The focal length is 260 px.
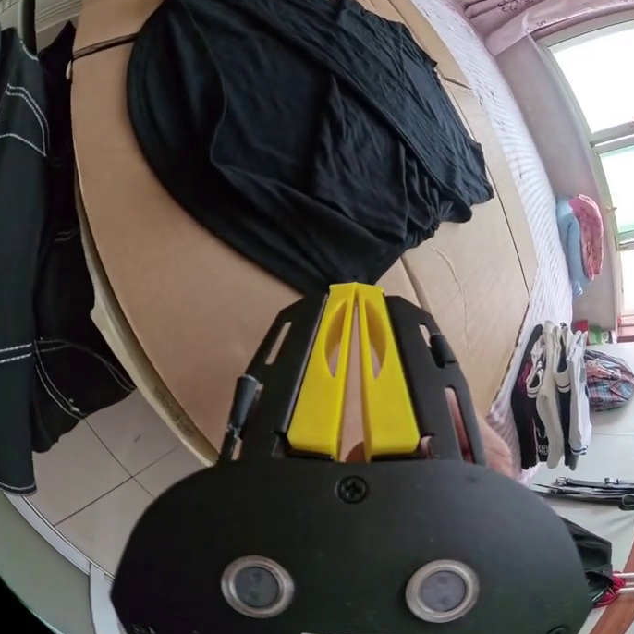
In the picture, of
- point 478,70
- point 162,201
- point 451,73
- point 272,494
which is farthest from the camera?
point 478,70

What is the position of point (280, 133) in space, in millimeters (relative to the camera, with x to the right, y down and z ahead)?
(-44, -188, 228)

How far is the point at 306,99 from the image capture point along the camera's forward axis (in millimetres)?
240

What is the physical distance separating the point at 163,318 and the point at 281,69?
305mm

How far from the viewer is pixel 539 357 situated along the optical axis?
603 mm

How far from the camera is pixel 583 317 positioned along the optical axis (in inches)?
72.10

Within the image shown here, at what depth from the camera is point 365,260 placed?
0.269 m

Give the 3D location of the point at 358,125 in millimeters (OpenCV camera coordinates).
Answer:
(46, -244, 272)

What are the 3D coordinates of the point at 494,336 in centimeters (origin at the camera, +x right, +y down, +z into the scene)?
(37.2, 5.0, 46.7)

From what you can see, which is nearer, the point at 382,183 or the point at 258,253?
the point at 258,253

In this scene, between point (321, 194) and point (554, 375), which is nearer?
point (321, 194)

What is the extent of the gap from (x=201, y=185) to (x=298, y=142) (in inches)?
4.51

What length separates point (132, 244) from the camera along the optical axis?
0.175 metres

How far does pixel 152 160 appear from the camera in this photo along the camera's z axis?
6.86 inches

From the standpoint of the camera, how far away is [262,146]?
0.220 m

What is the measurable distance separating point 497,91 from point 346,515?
6.514 ft

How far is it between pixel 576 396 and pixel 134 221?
88.8cm

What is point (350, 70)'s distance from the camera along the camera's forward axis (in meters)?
0.270

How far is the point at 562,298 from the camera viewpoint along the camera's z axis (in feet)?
3.775

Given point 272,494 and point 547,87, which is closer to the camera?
point 272,494

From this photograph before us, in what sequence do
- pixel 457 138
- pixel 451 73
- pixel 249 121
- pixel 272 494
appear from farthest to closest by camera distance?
pixel 451 73 > pixel 457 138 > pixel 249 121 > pixel 272 494

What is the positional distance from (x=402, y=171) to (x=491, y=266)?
0.342 meters

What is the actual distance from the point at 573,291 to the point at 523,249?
5.512 ft
